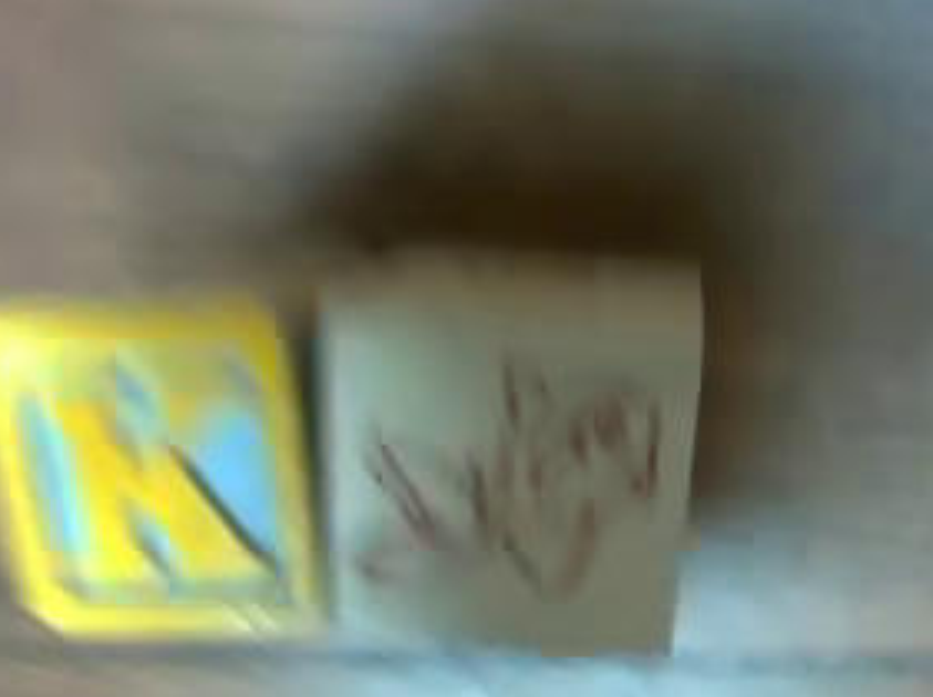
* **width of the block at <512, 363> in scene:** 3.0 centimeters
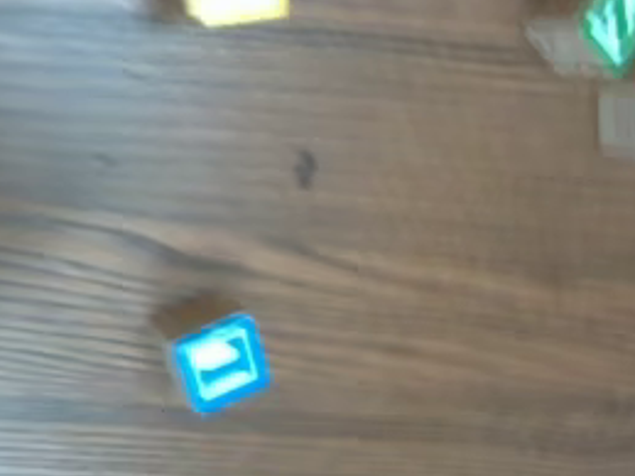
* **width of the blue-framed block in scene:** 3.2 centimeters
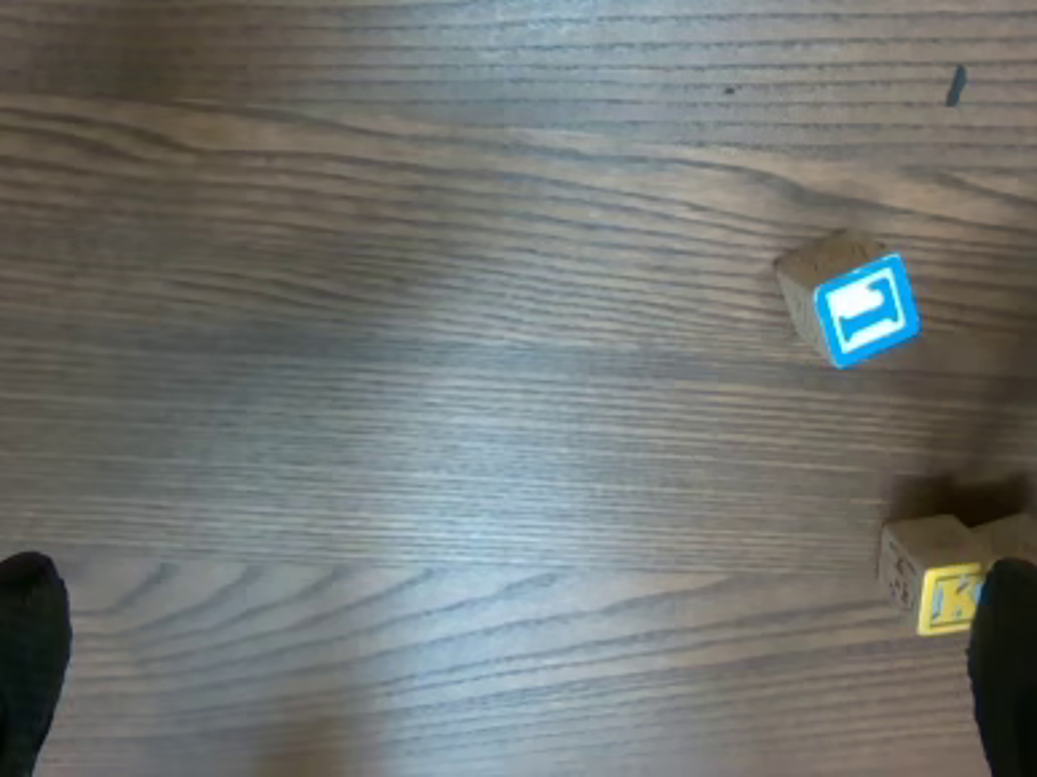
* **width of the blue-framed end cube in scene:** 3.1 centimeters
